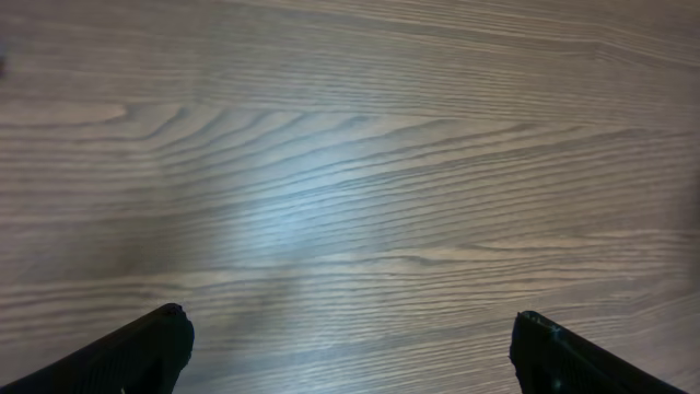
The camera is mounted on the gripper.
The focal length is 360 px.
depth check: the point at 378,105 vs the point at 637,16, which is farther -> the point at 637,16
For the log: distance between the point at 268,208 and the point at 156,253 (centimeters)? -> roughly 8.5 cm
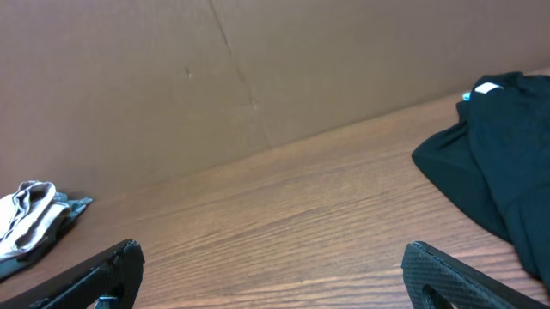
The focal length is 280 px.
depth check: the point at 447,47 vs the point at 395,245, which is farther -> the point at 447,47
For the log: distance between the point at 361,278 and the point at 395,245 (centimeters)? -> roughly 5.5 cm
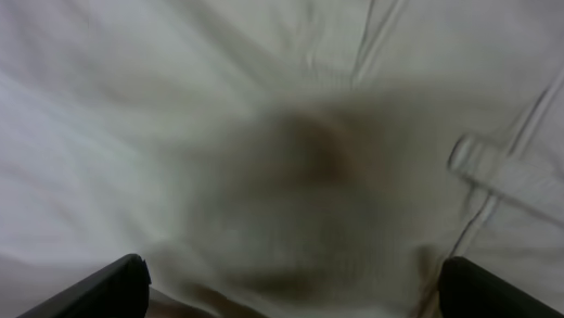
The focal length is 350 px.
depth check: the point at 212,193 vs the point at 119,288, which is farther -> the point at 212,193
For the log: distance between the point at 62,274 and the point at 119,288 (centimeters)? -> roughly 8.9 cm
